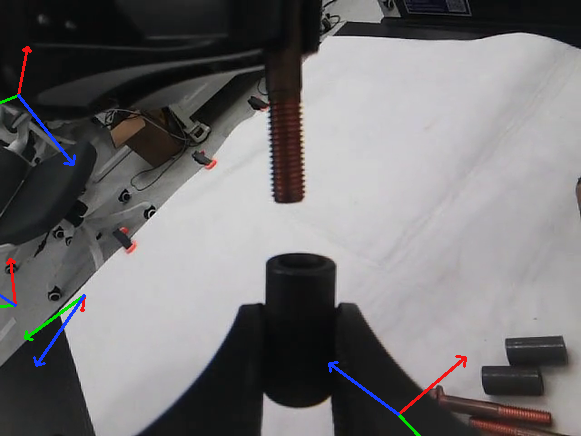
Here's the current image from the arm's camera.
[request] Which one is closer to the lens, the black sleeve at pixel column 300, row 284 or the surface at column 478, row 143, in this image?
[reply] the black sleeve at pixel column 300, row 284
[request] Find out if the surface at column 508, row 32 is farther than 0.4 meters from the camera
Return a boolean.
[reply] true
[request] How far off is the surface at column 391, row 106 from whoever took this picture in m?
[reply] 0.515 meters
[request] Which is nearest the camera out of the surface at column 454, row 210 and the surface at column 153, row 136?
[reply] the surface at column 454, row 210
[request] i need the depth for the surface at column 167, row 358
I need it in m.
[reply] 0.457 meters
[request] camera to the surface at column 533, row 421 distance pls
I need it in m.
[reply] 0.263 meters
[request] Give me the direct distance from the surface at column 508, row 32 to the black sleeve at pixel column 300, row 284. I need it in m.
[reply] 0.544 meters
